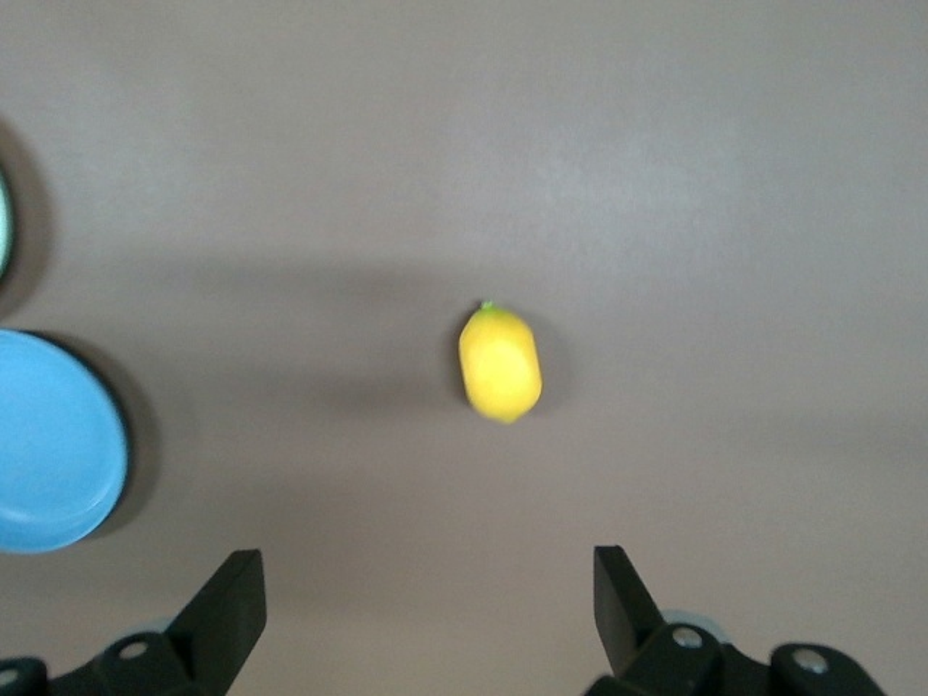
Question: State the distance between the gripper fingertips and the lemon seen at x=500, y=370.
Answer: 242 mm.

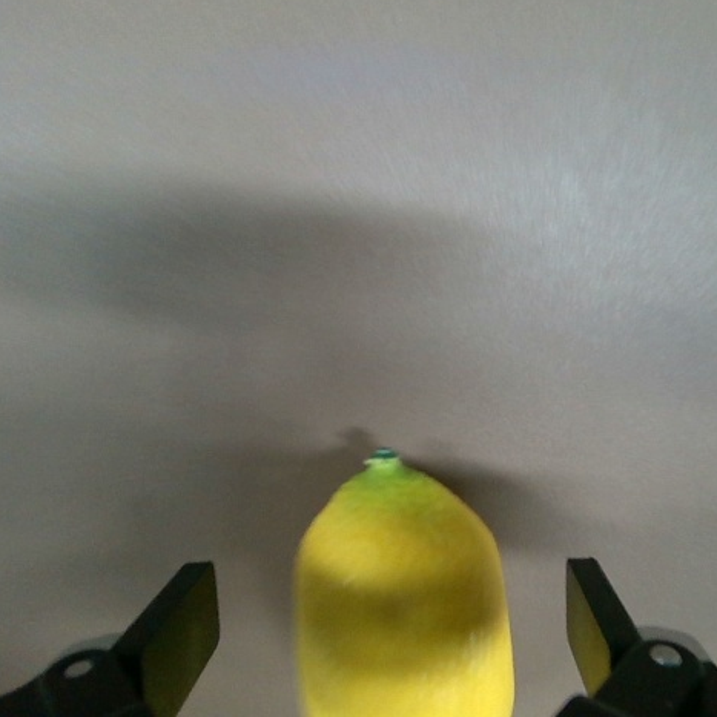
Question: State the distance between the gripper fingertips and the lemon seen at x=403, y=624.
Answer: 27 mm.

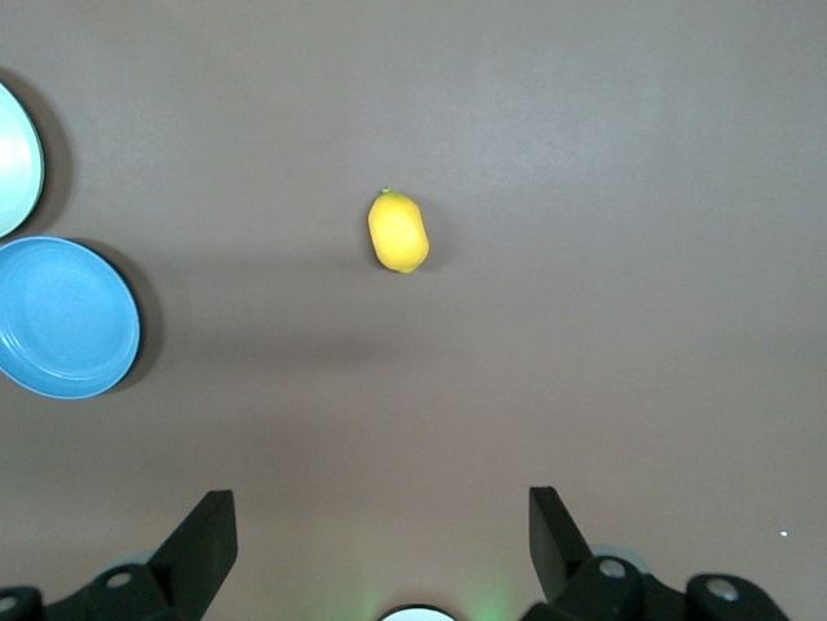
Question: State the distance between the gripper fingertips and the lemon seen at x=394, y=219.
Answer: 378 mm.

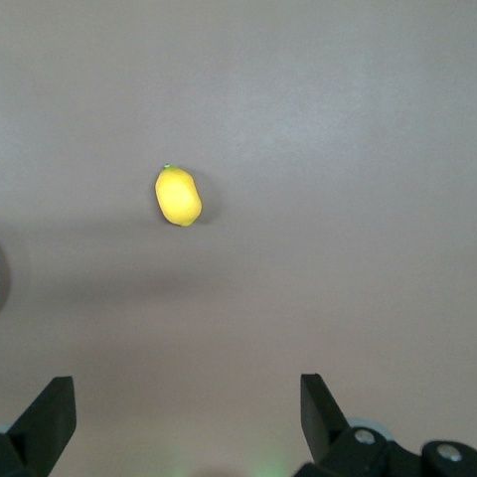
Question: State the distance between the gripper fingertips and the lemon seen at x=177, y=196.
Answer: 388 mm.

